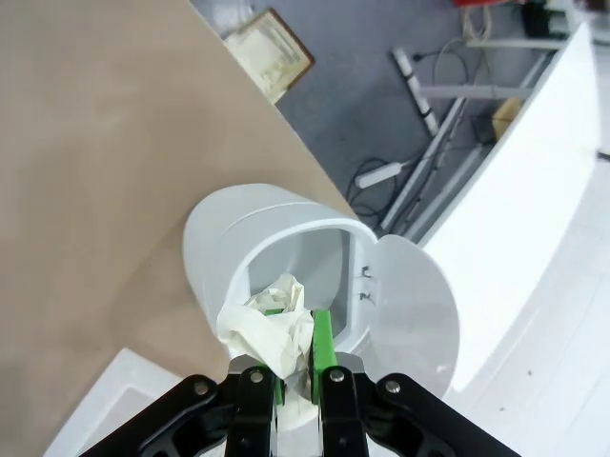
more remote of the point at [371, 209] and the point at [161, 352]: The point at [371, 209].
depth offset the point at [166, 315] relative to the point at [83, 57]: 115 mm.
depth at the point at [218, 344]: 378 mm.
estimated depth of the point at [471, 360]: 794 mm.
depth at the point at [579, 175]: 902 mm.
